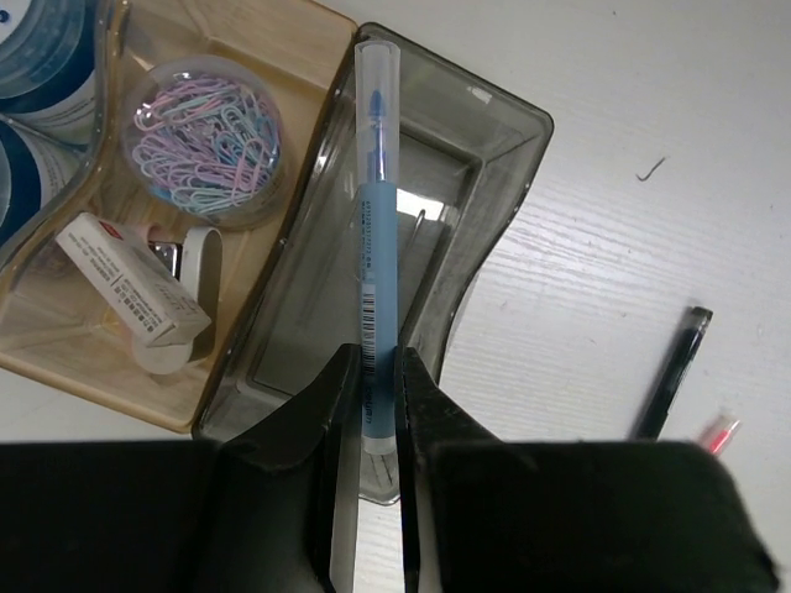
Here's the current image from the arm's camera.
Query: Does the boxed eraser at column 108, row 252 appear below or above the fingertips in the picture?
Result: above
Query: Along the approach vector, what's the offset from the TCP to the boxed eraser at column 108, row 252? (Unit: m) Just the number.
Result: 0.043
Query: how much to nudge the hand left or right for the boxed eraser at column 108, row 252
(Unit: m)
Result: 0.099 to the left
